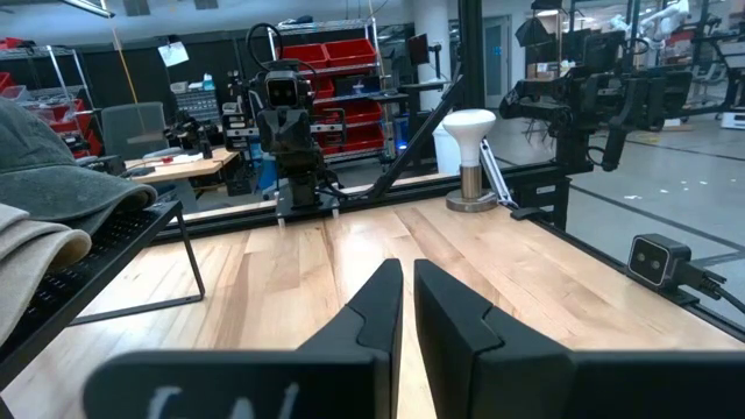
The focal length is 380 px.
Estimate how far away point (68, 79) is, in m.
3.51
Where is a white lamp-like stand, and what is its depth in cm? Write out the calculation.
Position in the image: (467, 123)
Opposite edges: (468, 109), (470, 212)
Apparent size = sqrt((470 - 468)**2 + (212 - 109)**2) = 103 px
True size ~ 18.4 cm
Depth = focal length * true size / apparent size = 380 * 18.4 / 103 = 67.9 cm
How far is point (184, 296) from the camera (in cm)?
51.5
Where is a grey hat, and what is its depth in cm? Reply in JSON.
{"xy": [68, 193], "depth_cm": 34.2}
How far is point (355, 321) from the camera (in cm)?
6.8
